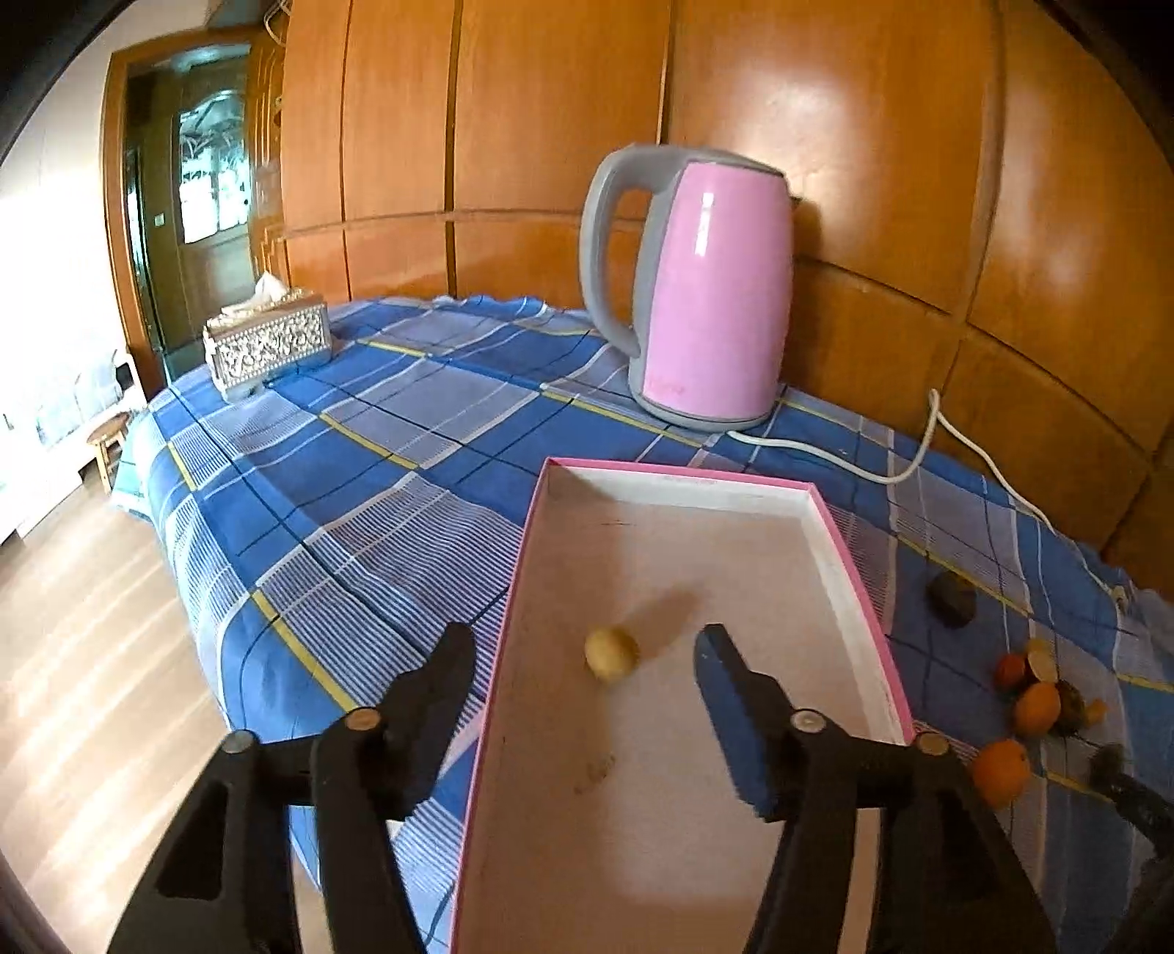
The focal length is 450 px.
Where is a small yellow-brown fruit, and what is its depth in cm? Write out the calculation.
Position in the image: (610, 652)
Opposite edges: (598, 628), (623, 678)
Size in pixels = √((623 − 598)² + (678 − 628)²) = 56 px
Physical size ≈ 2.7 cm
Depth = focal length × physical size ÷ size in pixels = 450 × 2.7 ÷ 56 = 21.7 cm
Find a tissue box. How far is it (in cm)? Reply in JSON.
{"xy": [267, 341], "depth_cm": 43.3}
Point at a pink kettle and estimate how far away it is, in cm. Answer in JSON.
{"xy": [704, 293], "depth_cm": 32.3}
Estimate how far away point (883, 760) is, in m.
0.060
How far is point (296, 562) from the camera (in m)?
0.250
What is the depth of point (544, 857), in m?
0.139
